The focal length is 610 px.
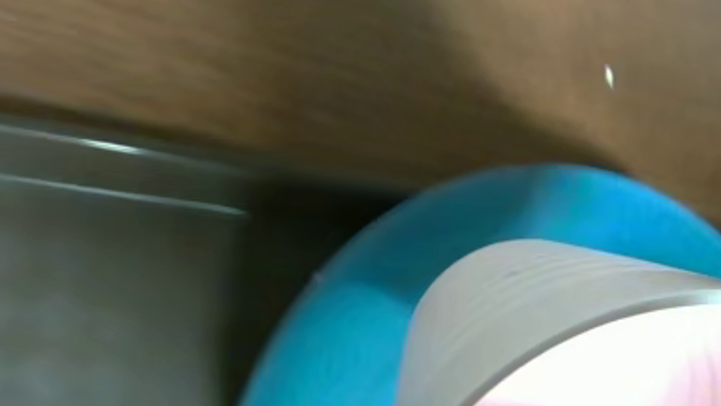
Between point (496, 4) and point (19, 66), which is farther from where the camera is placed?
point (496, 4)

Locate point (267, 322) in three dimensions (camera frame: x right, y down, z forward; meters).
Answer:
(-0.030, 0.039, 0.198)

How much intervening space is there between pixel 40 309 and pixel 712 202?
26.7cm

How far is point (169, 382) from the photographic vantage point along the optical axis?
0.186m

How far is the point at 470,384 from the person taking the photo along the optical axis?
0.078m

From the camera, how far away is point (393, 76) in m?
0.232

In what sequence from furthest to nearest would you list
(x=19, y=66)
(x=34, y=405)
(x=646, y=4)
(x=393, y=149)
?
(x=646, y=4), (x=393, y=149), (x=19, y=66), (x=34, y=405)

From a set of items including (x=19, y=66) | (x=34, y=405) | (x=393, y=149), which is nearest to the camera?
(x=34, y=405)

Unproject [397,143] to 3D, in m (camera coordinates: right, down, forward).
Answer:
(0.014, -0.022, 0.226)

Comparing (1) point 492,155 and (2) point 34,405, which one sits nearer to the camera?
(2) point 34,405

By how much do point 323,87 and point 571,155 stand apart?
10.5 cm

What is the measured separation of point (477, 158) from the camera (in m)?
0.235

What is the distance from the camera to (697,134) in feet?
0.887

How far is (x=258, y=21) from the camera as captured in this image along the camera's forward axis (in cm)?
22.1

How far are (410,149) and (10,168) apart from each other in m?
0.130

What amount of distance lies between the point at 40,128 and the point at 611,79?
219 millimetres

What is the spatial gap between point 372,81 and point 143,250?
10.1 cm

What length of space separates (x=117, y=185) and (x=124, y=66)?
4.0 centimetres

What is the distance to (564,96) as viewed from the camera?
0.829ft

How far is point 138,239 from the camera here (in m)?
0.192

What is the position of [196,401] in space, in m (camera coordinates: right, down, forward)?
(-0.051, 0.061, 0.187)

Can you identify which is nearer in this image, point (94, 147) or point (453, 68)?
point (94, 147)

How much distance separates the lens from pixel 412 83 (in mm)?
233
